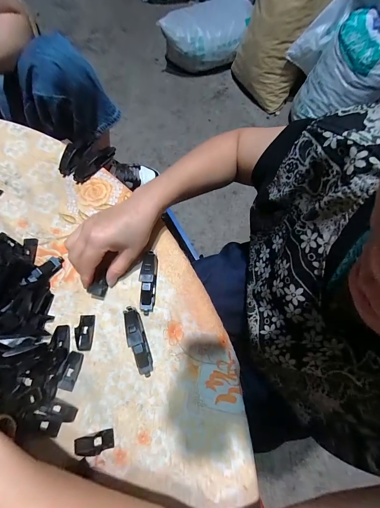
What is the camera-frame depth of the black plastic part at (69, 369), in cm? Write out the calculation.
Edges: (77, 352), (64, 390)
Physical size parallel to the image plane ≈ 4.8 cm
Apparent size = √((77 - 64)² + (390 - 352)²) = 40 px
Focal length ≈ 240 px
Depth = focal length · physical size / apparent size = 240 · 4.8 / 40 = 28.8 cm
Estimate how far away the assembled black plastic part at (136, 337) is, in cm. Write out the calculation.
Edges: (127, 307), (147, 377)
Physical size parallel to the image plane ≈ 8.7 cm
Apparent size = √((147 - 127)² + (377 - 307)²) = 73 px
Depth = focal length · physical size / apparent size = 240 · 8.7 / 73 = 28.6 cm
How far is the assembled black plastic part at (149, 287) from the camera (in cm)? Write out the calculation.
Edges: (149, 250), (145, 315)
Physical size parallel to the image plane ≈ 8.4 cm
Apparent size = √((149 - 145)² + (315 - 250)²) = 65 px
Depth = focal length · physical size / apparent size = 240 · 8.4 / 65 = 31.0 cm
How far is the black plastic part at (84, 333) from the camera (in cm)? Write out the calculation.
Edges: (86, 315), (82, 351)
Physical size parallel to the image plane ≈ 4.5 cm
Apparent size = √((86 - 82)² + (351 - 315)²) = 36 px
Depth = focal length · physical size / apparent size = 240 · 4.5 / 36 = 30.0 cm
